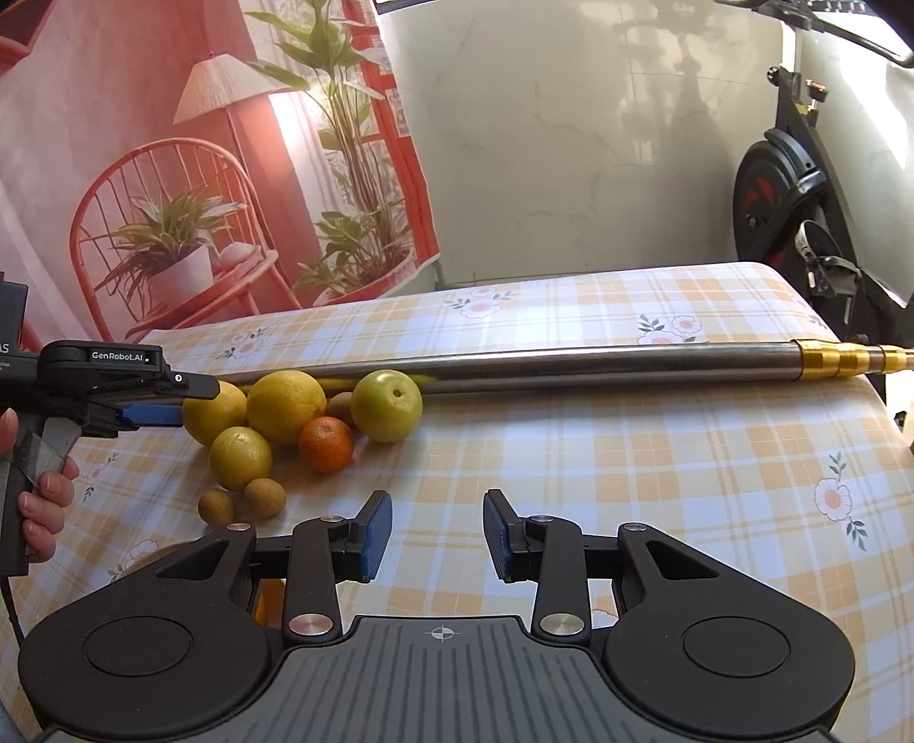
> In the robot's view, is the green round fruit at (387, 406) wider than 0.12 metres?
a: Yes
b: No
b
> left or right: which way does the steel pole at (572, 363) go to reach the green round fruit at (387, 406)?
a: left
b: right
a
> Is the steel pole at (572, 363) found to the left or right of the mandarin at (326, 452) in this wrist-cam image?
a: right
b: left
a
